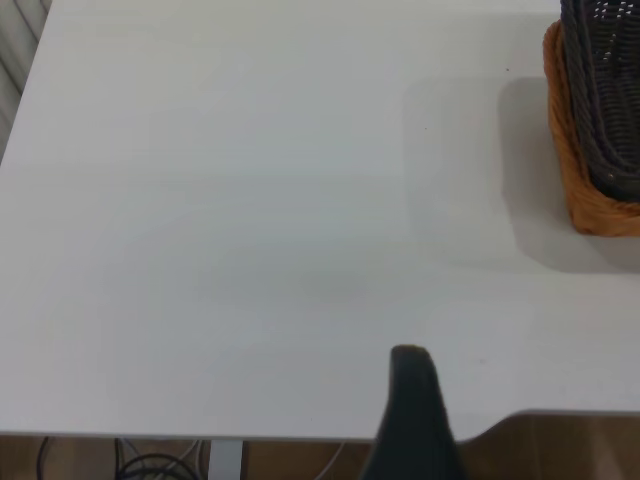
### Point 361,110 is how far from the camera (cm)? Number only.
59.0

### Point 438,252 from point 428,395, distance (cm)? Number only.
43.0

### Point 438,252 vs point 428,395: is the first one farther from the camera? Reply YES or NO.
YES

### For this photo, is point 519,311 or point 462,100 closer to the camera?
point 519,311

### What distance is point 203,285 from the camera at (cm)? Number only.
50.9

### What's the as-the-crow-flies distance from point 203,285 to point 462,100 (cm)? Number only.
30.5

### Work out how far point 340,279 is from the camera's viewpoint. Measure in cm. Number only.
51.4

